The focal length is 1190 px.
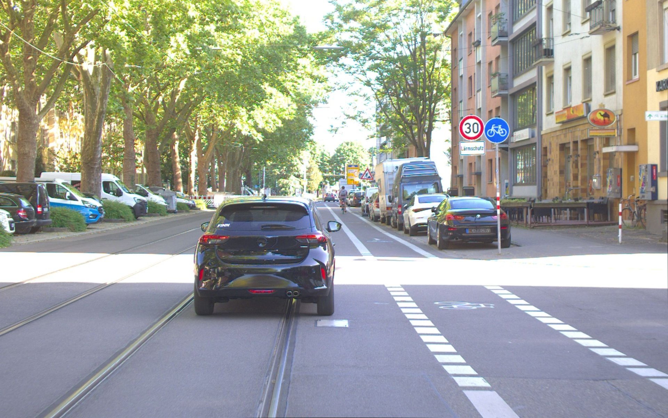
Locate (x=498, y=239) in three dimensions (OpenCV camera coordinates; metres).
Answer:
(4.30, 0.90, 30.74)

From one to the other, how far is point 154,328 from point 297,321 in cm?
195

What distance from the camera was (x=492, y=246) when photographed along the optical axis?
32.3m

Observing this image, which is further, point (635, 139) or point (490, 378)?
point (635, 139)

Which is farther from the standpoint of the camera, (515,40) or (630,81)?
(515,40)

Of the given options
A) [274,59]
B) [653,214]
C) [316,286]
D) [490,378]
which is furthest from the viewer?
[274,59]

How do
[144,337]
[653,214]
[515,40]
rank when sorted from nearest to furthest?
[144,337]
[653,214]
[515,40]

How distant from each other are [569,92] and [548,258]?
2612 cm

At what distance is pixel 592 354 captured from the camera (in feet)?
38.6

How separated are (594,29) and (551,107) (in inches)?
339

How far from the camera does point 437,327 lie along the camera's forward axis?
45.0 feet

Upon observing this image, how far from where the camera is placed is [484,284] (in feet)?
64.2

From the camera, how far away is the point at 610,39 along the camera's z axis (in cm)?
4418

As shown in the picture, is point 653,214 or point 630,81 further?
point 630,81

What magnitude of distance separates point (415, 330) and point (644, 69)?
28.9 m

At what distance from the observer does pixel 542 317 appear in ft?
49.5

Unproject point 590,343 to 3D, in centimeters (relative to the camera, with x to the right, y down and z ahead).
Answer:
(275, 146, 1268)

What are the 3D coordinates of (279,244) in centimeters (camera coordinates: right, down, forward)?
(-60, 45, 1360)

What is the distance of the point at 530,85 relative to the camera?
5993 centimetres

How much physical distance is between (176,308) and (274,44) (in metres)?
60.8

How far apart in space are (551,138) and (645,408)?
47.2 meters

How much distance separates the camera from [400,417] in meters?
8.25

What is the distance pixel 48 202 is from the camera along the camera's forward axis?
138ft
